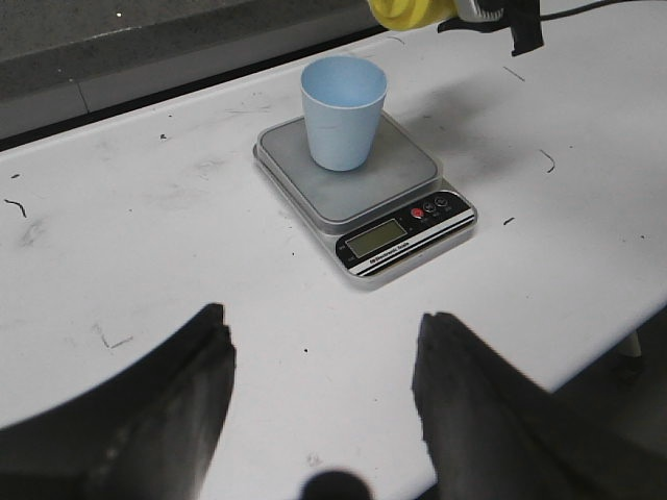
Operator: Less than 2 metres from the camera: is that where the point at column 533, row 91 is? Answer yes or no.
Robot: Yes.
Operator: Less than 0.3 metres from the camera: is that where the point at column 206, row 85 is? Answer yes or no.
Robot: No.
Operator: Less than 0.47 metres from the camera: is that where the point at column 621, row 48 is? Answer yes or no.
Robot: No.
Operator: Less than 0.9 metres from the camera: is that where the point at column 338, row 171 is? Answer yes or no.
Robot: Yes.
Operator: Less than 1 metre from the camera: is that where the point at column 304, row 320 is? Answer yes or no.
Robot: Yes.
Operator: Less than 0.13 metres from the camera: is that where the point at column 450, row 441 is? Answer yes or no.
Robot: Yes.
